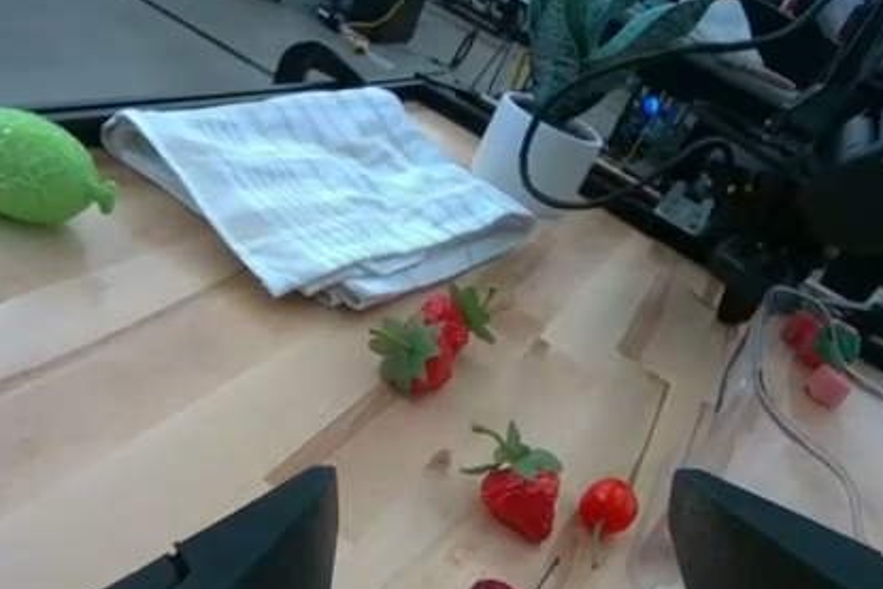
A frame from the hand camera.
If the camera had to dodge the lime-green fruit at x=15, y=160, which way should it dodge, left or right?
Answer: Right.
If this photo were rotated 360 degrees, which side would the lime-green fruit at x=15, y=160 be on, left or right?
Answer: Left.
